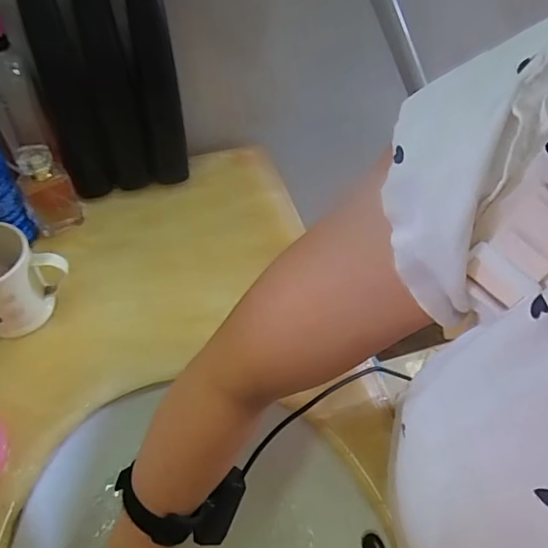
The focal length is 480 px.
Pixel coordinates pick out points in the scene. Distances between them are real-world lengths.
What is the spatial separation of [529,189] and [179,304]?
401 mm

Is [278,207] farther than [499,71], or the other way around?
[278,207]

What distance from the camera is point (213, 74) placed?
1.909 ft

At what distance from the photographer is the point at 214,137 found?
67.2 centimetres

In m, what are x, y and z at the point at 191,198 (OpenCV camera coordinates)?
(-0.108, -0.095, 0.618)

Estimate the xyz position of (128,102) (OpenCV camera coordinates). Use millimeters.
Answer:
(-172, -200, 569)

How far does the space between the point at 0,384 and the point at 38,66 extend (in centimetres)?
33.1

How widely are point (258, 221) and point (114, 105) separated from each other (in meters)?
0.217

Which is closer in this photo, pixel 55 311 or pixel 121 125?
pixel 55 311

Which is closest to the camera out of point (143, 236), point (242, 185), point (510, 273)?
point (510, 273)

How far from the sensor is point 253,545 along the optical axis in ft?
1.557

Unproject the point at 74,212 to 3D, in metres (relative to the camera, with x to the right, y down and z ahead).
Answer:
(-0.251, -0.075, 0.595)

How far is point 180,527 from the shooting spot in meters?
0.375

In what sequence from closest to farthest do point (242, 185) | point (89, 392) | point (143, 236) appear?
point (89, 392)
point (143, 236)
point (242, 185)

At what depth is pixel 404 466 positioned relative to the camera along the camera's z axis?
0.243m

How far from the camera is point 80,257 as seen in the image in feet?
1.833

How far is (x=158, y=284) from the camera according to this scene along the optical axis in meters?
0.552

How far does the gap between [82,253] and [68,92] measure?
17.8cm

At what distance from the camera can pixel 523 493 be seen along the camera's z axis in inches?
7.42

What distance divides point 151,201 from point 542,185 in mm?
502

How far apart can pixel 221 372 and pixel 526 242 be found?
19.4cm

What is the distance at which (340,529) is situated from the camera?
0.494 meters
